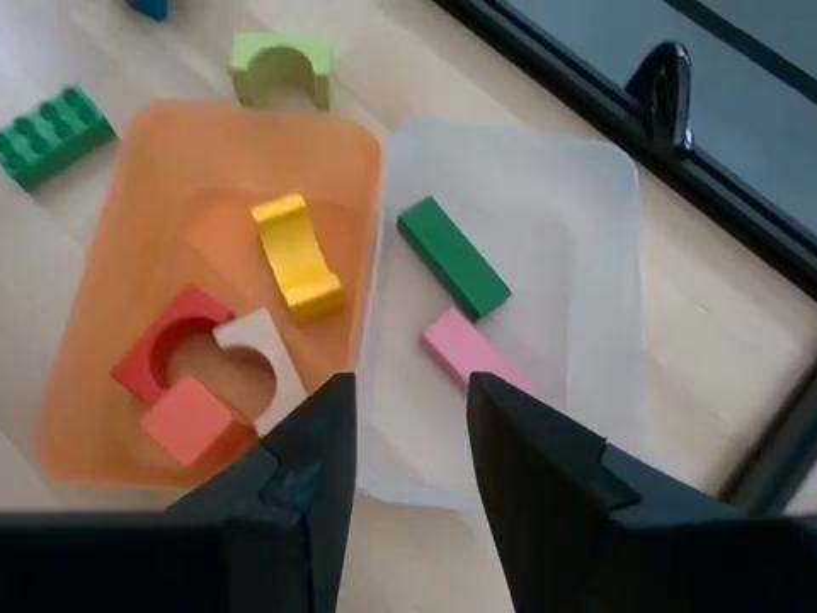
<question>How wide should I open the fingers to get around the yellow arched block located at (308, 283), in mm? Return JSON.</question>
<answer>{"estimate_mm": 29}</answer>
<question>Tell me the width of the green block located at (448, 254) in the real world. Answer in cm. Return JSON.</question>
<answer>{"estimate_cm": 2.8}</answer>
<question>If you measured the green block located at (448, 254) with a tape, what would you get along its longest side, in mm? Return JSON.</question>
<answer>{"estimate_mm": 76}</answer>
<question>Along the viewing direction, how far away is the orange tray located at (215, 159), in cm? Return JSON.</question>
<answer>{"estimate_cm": 31.9}</answer>
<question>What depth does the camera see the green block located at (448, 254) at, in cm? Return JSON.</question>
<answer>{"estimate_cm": 31.9}</answer>
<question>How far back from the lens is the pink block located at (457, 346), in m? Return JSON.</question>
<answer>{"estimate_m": 0.301}</answer>
